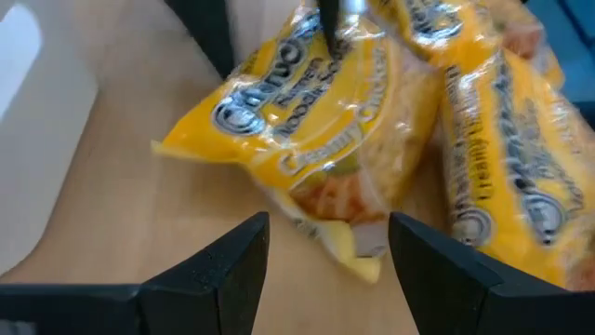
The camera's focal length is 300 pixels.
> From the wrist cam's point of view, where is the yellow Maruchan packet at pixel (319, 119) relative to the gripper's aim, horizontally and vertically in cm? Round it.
left 0 centimeters; up 3 centimeters
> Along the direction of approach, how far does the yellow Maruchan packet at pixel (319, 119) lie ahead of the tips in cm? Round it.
4 centimeters
